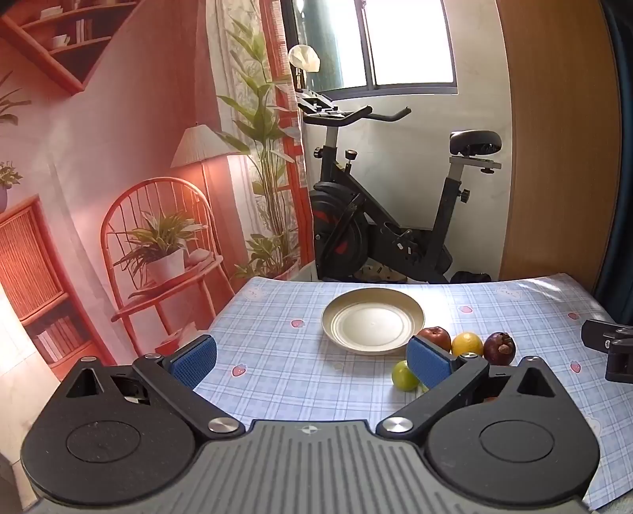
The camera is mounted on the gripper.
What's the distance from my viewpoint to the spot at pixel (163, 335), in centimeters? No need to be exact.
around 92 centimeters

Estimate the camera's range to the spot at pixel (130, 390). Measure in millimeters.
around 81 millimeters

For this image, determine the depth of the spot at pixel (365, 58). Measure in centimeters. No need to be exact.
around 132 centimeters

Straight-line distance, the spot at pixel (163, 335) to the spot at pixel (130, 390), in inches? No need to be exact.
around 38 inches

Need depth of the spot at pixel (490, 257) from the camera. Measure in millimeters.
around 1283 millimeters

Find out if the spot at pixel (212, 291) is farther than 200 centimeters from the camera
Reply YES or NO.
NO

